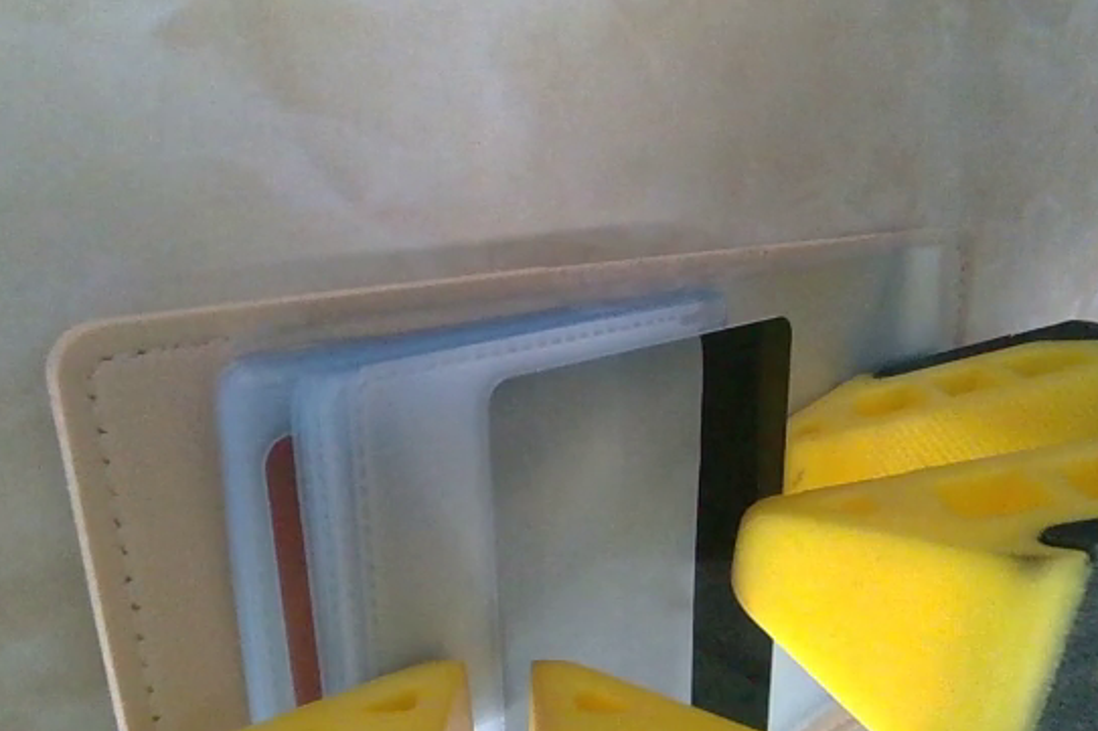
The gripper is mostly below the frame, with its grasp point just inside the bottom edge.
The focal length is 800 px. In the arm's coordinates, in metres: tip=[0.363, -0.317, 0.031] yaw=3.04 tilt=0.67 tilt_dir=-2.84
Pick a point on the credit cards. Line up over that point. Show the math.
Credit cards: at (592, 523)
Where the gripper would land: (479, 687)
Offset right in the image ~ 0.025 m
Offset up in the image ~ 0.014 m
Image right, in the arm's axes = (cos(yaw), sin(yaw)) = (cos(3.04), sin(3.04)) = (-0.995, 0.101)
Image up, in the arm's axes = (-sin(yaw), cos(yaw)) = (-0.101, -0.995)
Move = offset right * image right + offset up * image up = 0.025 * (-0.995, 0.101) + 0.014 * (-0.101, -0.995) = (-0.026, -0.011) m
New position = tip + move = (0.363, -0.317) + (-0.026, -0.011) = (0.337, -0.328) m
Length of the move = sqrt((-0.026)**2 + (-0.011)**2) = 0.028 m
Already lined up (within 0.02 m)? 0.028 >= 0.02, so no
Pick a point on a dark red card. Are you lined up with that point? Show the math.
Dark red card: at (280, 563)
Where the gripper would land: (479, 687)
Offset right in the image ~ -0.021 m
Offset up in the image ~ 0.018 m
Image right, in the arm's axes = (cos(yaw), sin(yaw)) = (cos(3.04), sin(3.04)) = (-0.995, 0.101)
Image up, in the arm's axes = (-sin(yaw), cos(yaw)) = (-0.101, -0.995)
Move = offset right * image right + offset up * image up = -0.021 * (-0.995, 0.101) + 0.018 * (-0.101, -0.995) = (0.019, -0.020) m
New position = tip + move = (0.363, -0.317) + (0.019, -0.020) = (0.382, -0.337) m
Length of the move = sqrt(0.019**2 + (-0.020)**2) = 0.028 m
Lined up (within 0.02 m)? 0.028 >= 0.02, so no
